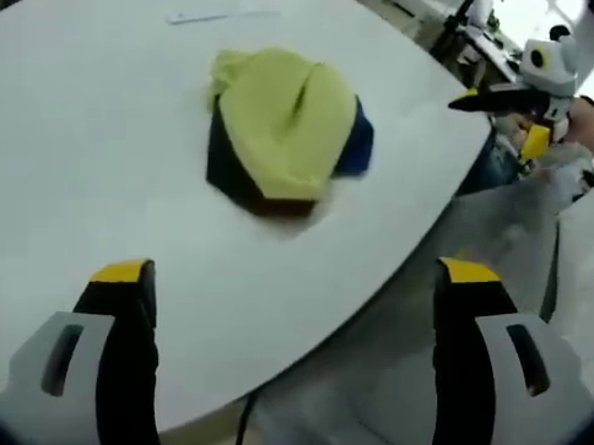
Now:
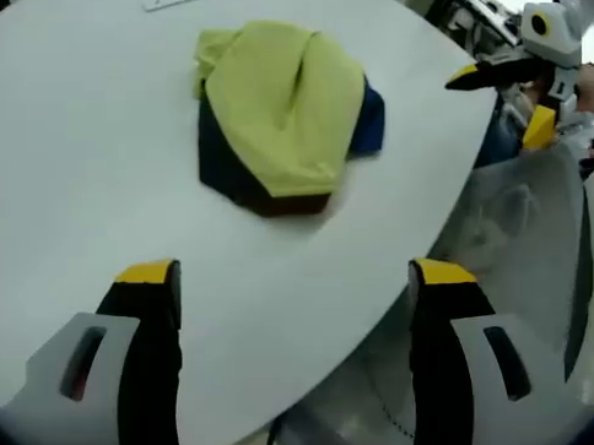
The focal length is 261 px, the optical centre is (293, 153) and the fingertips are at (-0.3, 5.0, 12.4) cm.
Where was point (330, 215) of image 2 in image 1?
[316, 220]
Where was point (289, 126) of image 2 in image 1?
[286, 142]
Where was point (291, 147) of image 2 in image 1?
[286, 160]
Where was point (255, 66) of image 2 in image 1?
[264, 89]
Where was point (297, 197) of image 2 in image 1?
[287, 201]
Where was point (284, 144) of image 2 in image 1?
[280, 156]
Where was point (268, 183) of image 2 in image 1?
[263, 186]
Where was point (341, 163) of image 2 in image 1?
[328, 178]
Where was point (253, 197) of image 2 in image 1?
[249, 197]
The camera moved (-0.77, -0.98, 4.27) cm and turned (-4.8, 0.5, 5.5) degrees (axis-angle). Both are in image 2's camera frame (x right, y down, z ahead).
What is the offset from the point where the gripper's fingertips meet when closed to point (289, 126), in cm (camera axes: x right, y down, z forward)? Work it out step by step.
Same point in image 1: (286, 142)
Lens distortion: small
Corrected for the turn = (286, 142) rotated by (4.8, -0.5, -5.5) degrees = (282, 121)
Shift in x = 282 - 289 = -7 px, too small to triangulate
Depth by eye ≈ 23.1 cm
Right of the camera = (x - centre x) · depth / focal length = (289 - 293) · 23.1 / 261 = -0.4 cm
Down from the camera = (y - centre y) · depth / focal length = (126 - 153) · 23.1 / 261 = -2.4 cm
From the fingertips = (right, down, depth) - fingertips = (-0.4, -2.4, 23.1) - (-0.3, 5.0, 12.4) = (-0.1, -7.4, 10.7) cm
Between the fingers? no
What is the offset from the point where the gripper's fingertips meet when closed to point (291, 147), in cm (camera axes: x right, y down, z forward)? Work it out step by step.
Same point in image 1: (286, 160)
Lens distortion: small
Corrected for the turn = (286, 160) rotated by (4.8, -0.5, -5.5) degrees = (283, 139)
Shift in x = 283 - 291 = -8 px, too small to triangulate
Depth by eye ≈ 22.2 cm
Right of the camera = (x - centre x) · depth / focal length = (291 - 293) · 22.2 / 261 = -0.2 cm
Down from the camera = (y - centre y) · depth / focal length = (147 - 153) · 22.2 / 261 = -0.5 cm
From the fingertips = (right, down, depth) - fingertips = (-0.2, -0.5, 22.2) - (-0.3, 5.0, 12.4) = (0.1, -5.5, 9.8) cm
Between the fingers? no
